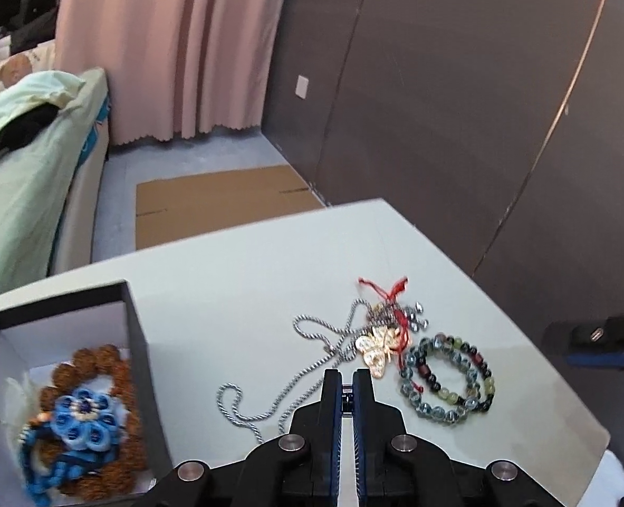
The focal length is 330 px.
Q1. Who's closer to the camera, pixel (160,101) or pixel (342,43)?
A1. Pixel (342,43).

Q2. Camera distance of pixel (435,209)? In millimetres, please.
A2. ~738 mm.

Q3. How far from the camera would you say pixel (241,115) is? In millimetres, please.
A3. ~1523 mm.

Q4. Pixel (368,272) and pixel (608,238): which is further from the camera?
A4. Pixel (608,238).

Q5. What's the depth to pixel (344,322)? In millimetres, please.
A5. ~235 mm.

